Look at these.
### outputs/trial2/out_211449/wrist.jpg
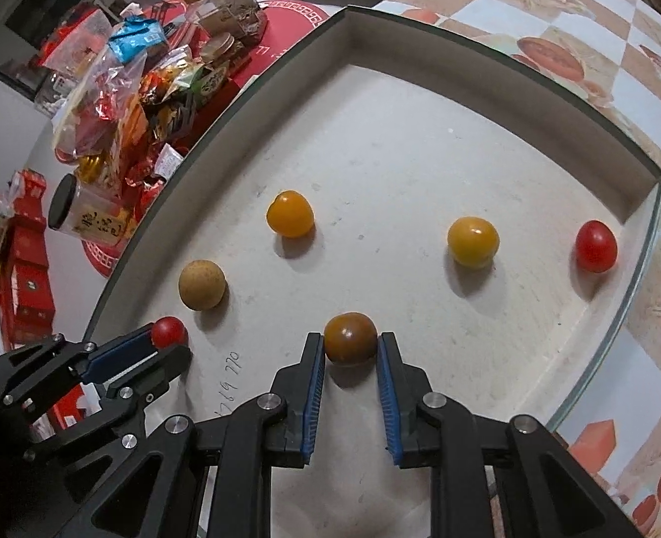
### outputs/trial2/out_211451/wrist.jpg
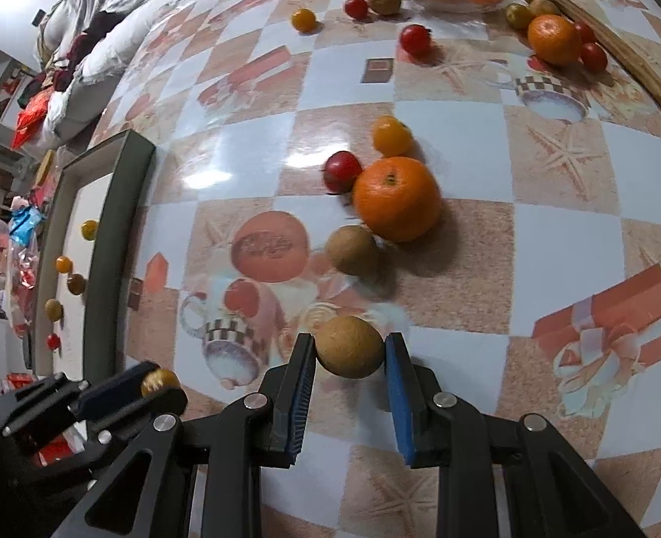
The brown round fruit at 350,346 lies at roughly 11.0 centimeters from the camera.
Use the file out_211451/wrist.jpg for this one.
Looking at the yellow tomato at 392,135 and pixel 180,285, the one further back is pixel 180,285.
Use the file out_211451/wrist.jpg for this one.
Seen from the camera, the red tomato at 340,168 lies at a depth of 14.3 centimeters.
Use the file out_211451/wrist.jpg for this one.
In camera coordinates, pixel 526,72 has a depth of 13.2 centimeters.
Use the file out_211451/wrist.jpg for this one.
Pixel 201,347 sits 17.8 centimeters from the camera.
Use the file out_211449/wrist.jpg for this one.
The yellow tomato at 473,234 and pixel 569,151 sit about 8.8 centimeters from each other.
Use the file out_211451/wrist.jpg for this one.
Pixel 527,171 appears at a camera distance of 12.7 centimeters.
